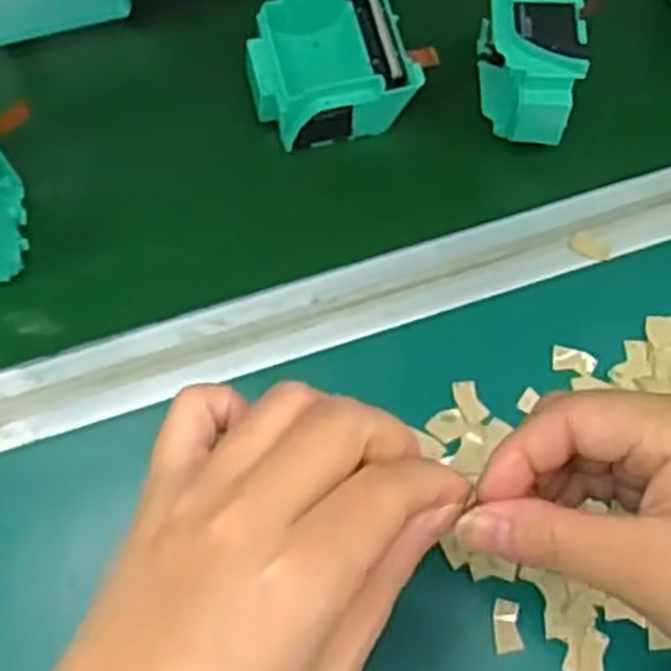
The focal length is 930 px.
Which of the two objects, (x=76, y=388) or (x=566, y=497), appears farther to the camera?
(x=76, y=388)

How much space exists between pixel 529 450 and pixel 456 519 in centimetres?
3.2

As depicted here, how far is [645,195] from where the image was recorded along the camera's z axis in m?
0.46

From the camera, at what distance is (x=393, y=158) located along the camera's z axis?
0.48 meters

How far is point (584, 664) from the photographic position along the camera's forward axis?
0.39 meters

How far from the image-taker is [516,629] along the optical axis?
0.40 meters

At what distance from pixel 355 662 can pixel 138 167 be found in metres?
0.31

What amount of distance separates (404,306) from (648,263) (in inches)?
4.84

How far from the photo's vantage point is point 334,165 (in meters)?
0.49

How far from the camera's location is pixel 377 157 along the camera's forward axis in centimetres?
48.7

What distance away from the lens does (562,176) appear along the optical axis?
474 mm

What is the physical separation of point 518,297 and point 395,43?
14.3 cm

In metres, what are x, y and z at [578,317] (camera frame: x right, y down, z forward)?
(0.117, -0.008, 0.441)

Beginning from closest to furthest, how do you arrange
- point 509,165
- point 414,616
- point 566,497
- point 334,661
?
point 334,661, point 566,497, point 414,616, point 509,165

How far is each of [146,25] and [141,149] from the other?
0.225ft

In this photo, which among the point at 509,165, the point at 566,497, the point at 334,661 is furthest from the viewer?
the point at 509,165

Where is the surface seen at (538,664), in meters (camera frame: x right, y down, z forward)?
(0.086, 0.139, 0.394)

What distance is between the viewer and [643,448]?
272mm

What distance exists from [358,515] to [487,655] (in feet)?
0.57

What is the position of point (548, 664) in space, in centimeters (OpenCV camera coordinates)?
(9.0, 13.9, 39.4)

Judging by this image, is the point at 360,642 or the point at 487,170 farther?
the point at 487,170

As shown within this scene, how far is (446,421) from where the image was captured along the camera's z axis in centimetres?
42.6
